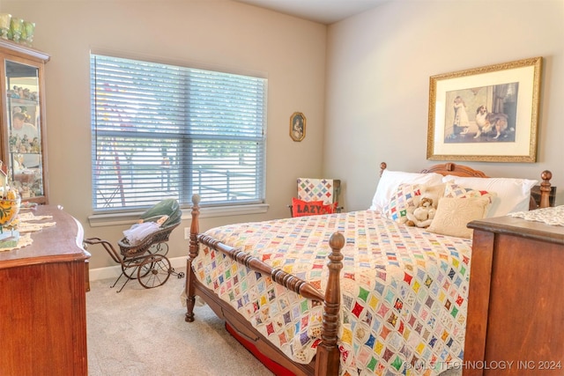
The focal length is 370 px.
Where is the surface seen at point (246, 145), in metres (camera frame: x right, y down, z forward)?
(-0.42, -0.49, 4.29)

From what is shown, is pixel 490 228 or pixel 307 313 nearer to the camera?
pixel 490 228

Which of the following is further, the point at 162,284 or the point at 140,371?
the point at 162,284

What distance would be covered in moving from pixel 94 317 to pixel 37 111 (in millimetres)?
1639

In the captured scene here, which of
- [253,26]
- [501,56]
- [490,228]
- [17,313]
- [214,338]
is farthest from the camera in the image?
[253,26]

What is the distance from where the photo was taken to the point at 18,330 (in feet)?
3.93

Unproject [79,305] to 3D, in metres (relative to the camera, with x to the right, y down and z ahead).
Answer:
(-0.70, 0.41, 1.28)

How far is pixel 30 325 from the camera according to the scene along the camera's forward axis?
3.98 feet

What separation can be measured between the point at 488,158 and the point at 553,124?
1.69 feet

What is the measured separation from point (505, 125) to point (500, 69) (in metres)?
0.46

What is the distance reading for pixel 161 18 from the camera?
359 cm

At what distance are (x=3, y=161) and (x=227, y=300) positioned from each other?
184 cm

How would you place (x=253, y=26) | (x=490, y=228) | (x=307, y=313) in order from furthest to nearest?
(x=253, y=26)
(x=307, y=313)
(x=490, y=228)

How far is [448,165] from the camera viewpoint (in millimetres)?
3324

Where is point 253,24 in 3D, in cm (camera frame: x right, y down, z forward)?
(-32, -184, 413)

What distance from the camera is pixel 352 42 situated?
4.34 meters

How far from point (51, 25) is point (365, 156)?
329 cm

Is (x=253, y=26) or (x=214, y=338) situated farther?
(x=253, y=26)

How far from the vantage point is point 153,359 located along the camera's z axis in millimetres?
2215

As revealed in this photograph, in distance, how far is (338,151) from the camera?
460 cm

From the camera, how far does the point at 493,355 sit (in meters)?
0.97

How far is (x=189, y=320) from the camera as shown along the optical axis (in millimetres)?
2713

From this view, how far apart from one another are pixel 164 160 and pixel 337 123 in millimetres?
2138
